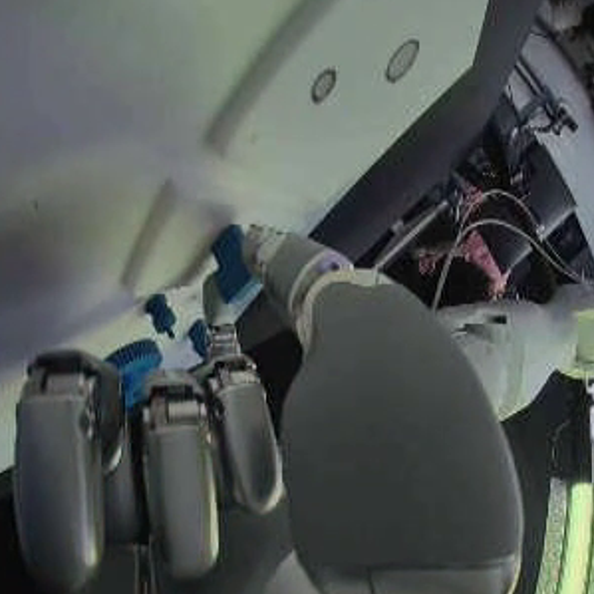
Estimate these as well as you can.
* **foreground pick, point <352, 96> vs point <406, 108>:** point <352, 96>
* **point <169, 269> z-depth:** 11.9 cm
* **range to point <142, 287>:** 11.2 cm
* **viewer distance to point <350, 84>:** 10.5 cm
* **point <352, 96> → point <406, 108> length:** 7.2 cm
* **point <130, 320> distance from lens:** 13.7 cm
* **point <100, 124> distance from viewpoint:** 5.4 cm
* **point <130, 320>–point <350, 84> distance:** 15.0 cm
